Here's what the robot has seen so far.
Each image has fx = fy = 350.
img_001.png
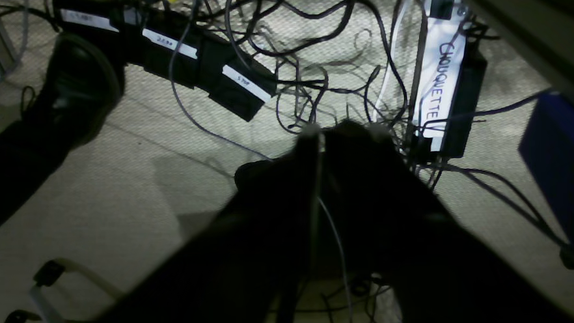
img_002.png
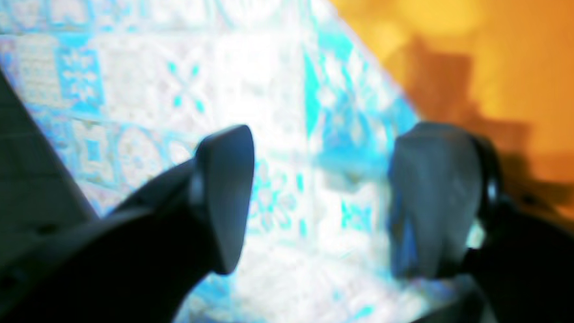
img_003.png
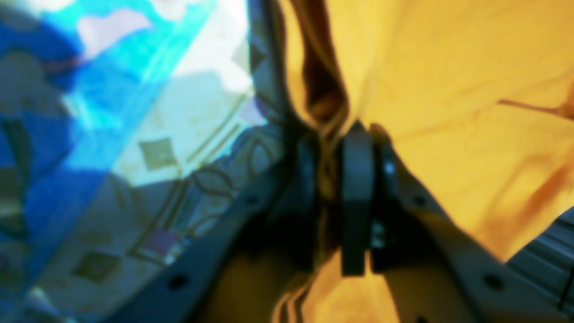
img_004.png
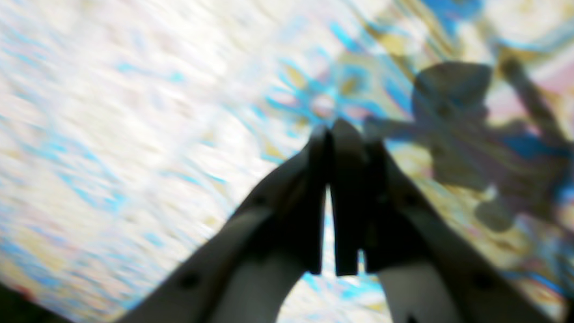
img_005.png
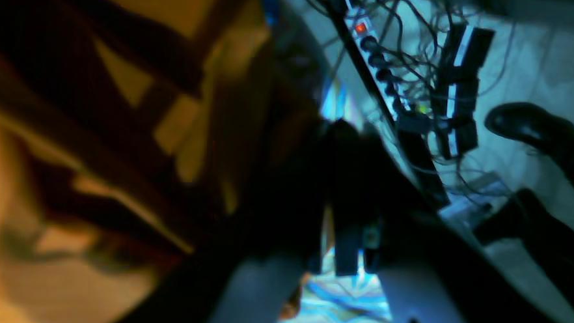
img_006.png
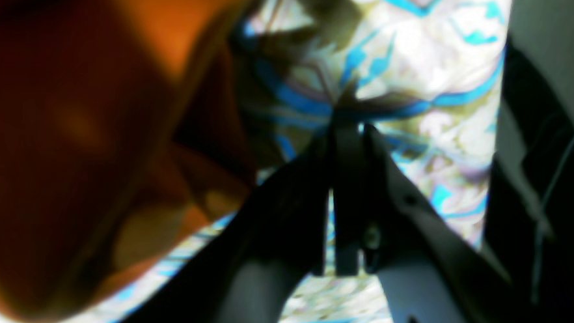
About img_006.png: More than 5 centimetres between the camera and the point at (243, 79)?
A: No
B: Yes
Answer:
B: Yes
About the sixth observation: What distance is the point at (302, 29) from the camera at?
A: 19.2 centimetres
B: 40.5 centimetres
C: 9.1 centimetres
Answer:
C: 9.1 centimetres
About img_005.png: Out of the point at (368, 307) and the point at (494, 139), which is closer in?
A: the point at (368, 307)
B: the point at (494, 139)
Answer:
A: the point at (368, 307)
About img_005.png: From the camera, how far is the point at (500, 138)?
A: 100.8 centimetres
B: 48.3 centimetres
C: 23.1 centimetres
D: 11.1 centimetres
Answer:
A: 100.8 centimetres
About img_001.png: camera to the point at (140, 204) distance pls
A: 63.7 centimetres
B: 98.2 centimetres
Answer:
B: 98.2 centimetres
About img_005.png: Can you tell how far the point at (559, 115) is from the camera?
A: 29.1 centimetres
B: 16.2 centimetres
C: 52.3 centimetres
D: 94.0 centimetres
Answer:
D: 94.0 centimetres
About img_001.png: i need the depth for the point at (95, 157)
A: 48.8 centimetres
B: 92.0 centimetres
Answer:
B: 92.0 centimetres
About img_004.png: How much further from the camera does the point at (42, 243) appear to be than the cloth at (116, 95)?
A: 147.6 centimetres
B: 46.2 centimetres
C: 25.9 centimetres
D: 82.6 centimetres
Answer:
C: 25.9 centimetres
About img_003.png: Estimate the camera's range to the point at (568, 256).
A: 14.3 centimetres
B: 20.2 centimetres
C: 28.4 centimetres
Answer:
C: 28.4 centimetres
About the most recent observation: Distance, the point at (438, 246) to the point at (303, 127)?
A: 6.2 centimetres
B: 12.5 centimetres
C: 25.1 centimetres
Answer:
A: 6.2 centimetres
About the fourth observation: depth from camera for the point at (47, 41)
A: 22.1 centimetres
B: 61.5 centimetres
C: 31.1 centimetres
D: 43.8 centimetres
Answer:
C: 31.1 centimetres
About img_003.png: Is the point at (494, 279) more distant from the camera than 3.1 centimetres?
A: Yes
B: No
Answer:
A: Yes
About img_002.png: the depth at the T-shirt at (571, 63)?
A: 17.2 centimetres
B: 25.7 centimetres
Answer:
A: 17.2 centimetres
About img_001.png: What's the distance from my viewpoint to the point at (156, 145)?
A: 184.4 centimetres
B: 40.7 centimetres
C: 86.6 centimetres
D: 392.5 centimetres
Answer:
C: 86.6 centimetres
